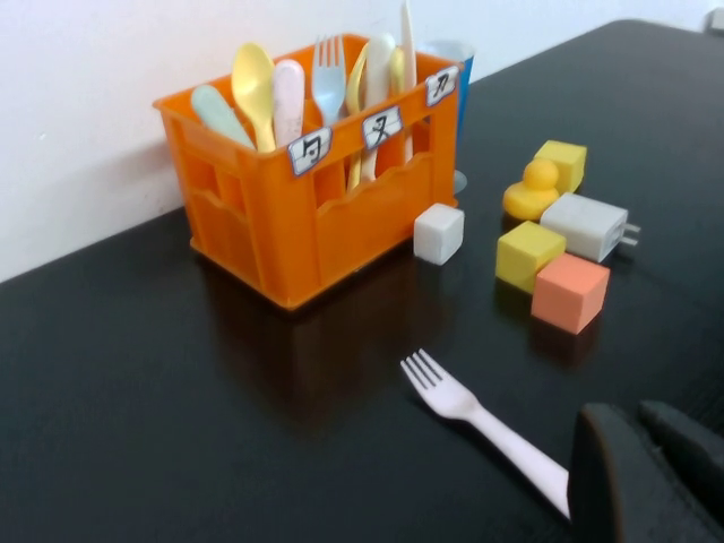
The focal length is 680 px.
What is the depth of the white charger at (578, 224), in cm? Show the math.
True span: about 7.5 cm
Edges: (543, 213), (635, 244)
Span in the image = sqrt((635 - 543)^2 + (244 - 213)^2) = 97 px
Depth = focal length * true span / span in the image = 680 * 7.5 / 97 = 52.6 cm
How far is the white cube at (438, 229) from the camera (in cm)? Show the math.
True span: about 5.0 cm
Edges: (437, 264), (440, 204)
Span in the image = sqrt((440 - 437)^2 + (264 - 204)^2) = 60 px
Depth = focal length * true span / span in the image = 680 * 5.0 / 60 = 56.7 cm
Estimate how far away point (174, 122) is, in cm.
50.5
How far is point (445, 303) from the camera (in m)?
0.509
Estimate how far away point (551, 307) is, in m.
0.471
